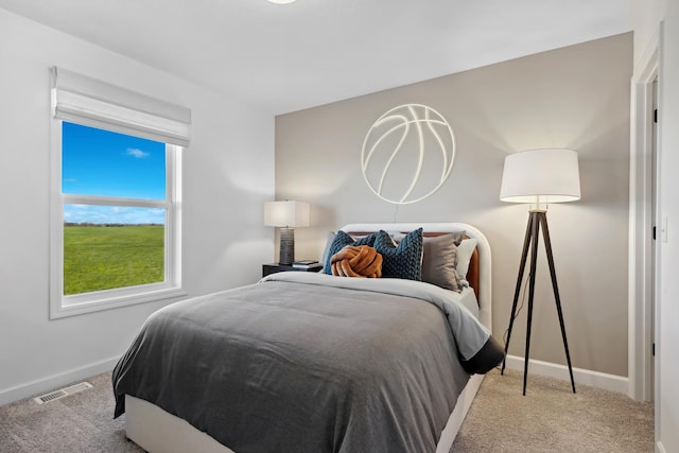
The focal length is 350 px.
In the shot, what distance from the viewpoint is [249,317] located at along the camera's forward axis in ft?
5.32

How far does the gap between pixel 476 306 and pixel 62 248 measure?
3.02 m

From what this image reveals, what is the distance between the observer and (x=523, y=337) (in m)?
2.73

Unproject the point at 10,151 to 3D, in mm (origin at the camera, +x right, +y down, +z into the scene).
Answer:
(-2078, -475, 2232)

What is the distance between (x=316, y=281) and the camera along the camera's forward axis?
7.51 feet

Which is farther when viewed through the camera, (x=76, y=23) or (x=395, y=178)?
(x=395, y=178)

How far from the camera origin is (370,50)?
8.75ft

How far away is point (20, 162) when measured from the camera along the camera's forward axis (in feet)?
7.47

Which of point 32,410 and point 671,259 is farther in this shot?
point 32,410

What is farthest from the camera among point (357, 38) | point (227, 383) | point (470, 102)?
point (470, 102)

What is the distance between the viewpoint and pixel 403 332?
4.79ft

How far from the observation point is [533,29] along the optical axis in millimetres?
2375

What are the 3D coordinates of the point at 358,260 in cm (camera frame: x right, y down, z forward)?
(13, 23, 243)

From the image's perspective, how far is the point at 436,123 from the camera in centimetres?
313

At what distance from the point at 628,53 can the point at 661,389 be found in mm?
2127

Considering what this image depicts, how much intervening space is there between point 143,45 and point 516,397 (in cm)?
357

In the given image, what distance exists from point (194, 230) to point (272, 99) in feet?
5.11

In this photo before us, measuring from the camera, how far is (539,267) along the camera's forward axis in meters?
2.68

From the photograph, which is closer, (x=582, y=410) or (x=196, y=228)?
(x=582, y=410)

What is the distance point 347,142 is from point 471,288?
186 centimetres

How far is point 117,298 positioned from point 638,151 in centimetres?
386

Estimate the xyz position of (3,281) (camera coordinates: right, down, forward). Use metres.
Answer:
(-2.09, 0.34, 2.20)

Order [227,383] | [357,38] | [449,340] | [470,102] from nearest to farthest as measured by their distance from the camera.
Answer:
1. [227,383]
2. [449,340]
3. [357,38]
4. [470,102]
